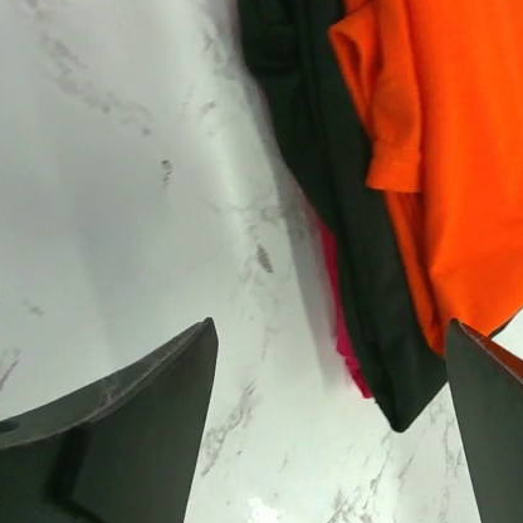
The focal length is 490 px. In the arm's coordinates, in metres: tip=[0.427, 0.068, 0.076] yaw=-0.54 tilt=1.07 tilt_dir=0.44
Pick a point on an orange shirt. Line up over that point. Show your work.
Orange shirt: pixel (475, 67)
Going straight down, the gripper lands at: (215, 314)
Offset right in the picture ≈ 0.065 m
Offset up in the picture ≈ 0.092 m
Picture right, in the arm's axes = (cos(yaw), sin(yaw)) = (cos(-0.54), sin(-0.54)) = (0.858, -0.514)
Picture up, in the arm's axes = (-sin(yaw), cos(yaw)) = (0.514, 0.858)
Move = offset right × picture right + offset up × picture up = 0.065 × (0.858, -0.514) + 0.092 × (0.514, 0.858) = (0.103, 0.046) m
Target = tip + move = (0.427, 0.068) + (0.103, 0.046) = (0.530, 0.114) m
Length of the move = √(0.103² + 0.046²) = 0.113 m
Lined up before the move (within 0.02 m)? 0.113 ≥ 0.02, so no
